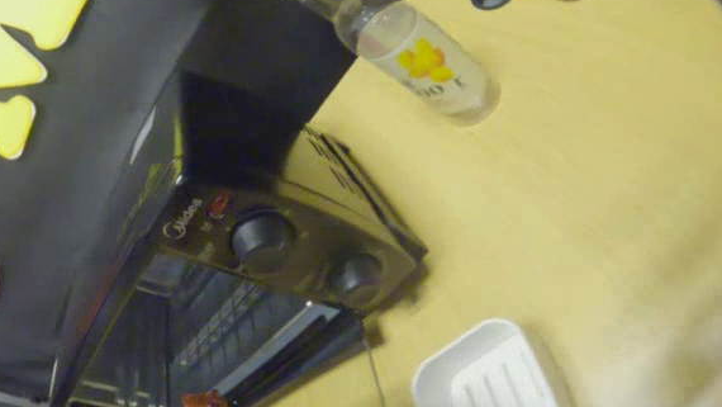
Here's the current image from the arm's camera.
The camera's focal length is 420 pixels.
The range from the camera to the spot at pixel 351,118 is 0.514 m.
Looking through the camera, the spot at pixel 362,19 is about 0.266 m away.
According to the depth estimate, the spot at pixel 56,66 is 0.437 m from the camera.
